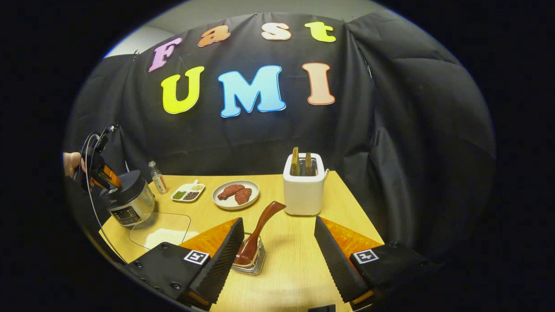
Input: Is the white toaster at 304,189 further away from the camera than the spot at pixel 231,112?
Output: no
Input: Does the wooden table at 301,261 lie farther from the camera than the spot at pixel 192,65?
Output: no
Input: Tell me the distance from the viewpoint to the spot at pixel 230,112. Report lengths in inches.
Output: about 29 in
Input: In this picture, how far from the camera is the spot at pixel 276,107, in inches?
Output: about 29 in
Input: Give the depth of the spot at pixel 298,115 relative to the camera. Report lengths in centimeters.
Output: about 75 cm
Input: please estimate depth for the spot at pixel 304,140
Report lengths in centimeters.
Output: about 78 cm
